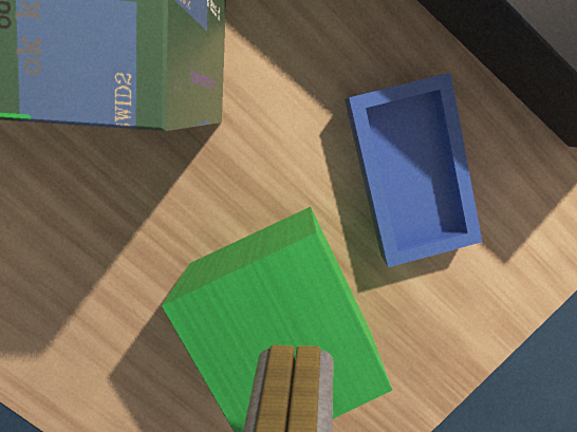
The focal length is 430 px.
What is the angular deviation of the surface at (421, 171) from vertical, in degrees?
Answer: 90°
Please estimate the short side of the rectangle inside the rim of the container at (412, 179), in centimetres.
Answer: 3.3 cm
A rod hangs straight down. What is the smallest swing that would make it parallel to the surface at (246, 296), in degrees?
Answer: 90°
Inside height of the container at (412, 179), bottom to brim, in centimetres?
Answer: 1.0 cm
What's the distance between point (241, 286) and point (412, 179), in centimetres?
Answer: 9.0 cm
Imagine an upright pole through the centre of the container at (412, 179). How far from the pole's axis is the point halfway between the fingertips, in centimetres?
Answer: 7.5 cm
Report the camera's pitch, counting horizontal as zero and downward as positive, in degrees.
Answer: 76°
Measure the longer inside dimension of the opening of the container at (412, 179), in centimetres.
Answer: 6.5 cm
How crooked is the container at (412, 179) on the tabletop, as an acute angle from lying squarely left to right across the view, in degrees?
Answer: 75°
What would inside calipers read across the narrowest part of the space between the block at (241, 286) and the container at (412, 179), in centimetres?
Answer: 2.0 cm
